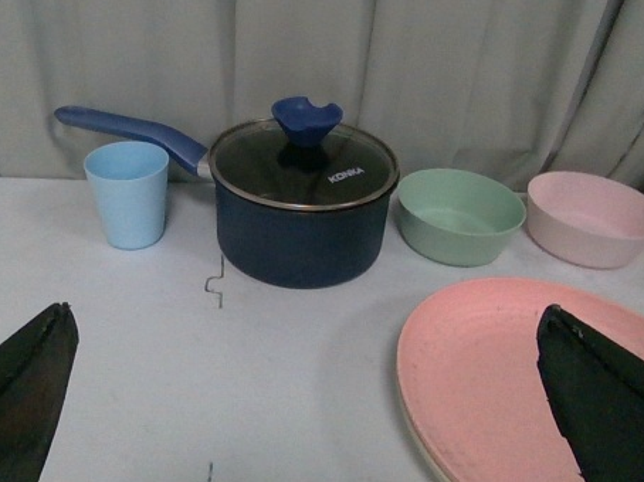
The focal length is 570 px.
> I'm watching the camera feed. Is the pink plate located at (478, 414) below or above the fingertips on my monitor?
Below.
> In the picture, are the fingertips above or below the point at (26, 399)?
Above.
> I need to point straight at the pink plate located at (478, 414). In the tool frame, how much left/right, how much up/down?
Right by 151 mm / down by 253 mm.
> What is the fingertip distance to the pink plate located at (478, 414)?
About 343 mm.
